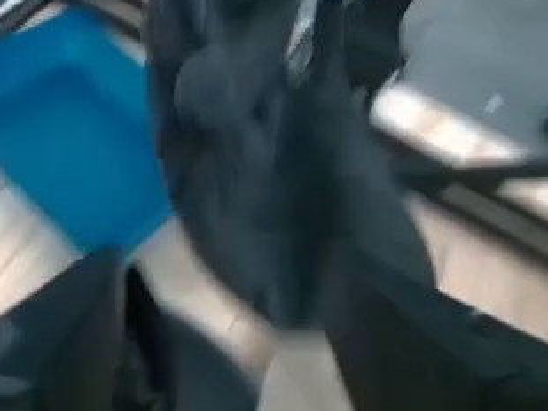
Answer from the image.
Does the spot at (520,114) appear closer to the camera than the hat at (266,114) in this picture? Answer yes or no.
No
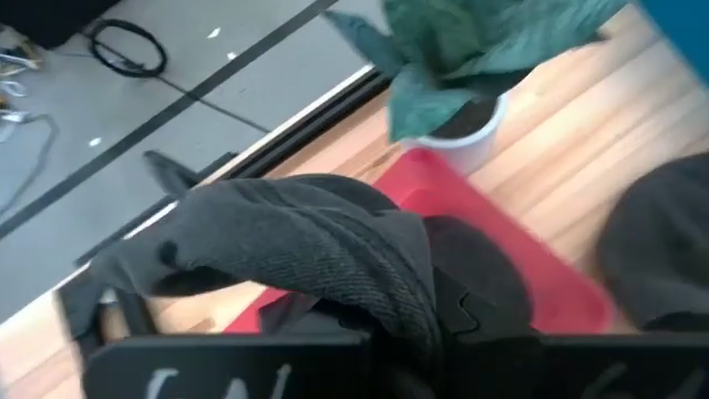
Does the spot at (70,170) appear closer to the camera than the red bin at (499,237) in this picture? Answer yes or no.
No
